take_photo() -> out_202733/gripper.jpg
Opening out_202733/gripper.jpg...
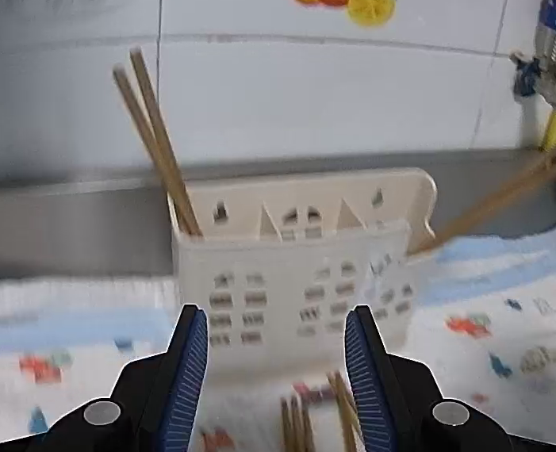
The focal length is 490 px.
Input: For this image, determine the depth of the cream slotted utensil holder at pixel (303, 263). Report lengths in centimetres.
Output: 30.1 cm
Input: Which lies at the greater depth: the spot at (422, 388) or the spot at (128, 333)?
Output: the spot at (128, 333)
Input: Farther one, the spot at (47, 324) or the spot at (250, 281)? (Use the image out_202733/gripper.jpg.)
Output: the spot at (47, 324)
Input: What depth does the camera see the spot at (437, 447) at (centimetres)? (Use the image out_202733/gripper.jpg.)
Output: 7.5 cm
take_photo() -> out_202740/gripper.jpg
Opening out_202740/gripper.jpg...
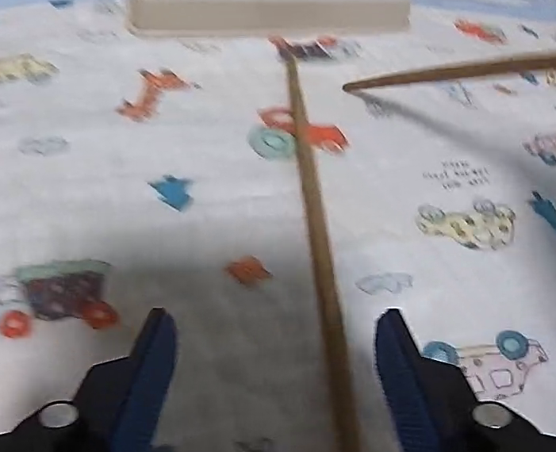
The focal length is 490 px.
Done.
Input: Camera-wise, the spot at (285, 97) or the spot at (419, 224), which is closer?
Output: the spot at (419, 224)
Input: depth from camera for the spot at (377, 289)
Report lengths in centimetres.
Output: 17.6 cm
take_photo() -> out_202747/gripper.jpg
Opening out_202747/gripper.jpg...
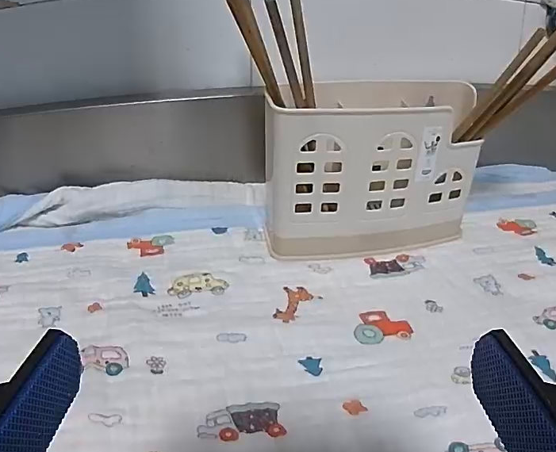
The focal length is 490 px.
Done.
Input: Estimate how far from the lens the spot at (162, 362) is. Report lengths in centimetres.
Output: 33.0 cm
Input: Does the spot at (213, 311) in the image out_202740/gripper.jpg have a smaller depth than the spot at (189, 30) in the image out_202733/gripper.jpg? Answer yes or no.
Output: yes
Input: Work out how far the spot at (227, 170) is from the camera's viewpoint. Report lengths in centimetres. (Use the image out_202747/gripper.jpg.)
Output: 50.7 cm
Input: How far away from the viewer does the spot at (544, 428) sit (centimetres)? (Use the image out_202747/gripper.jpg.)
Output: 7.5 cm
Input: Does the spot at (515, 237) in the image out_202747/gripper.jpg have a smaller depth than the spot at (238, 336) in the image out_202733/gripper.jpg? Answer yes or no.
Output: no
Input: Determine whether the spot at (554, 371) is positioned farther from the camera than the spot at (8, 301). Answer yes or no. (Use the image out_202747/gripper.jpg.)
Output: no
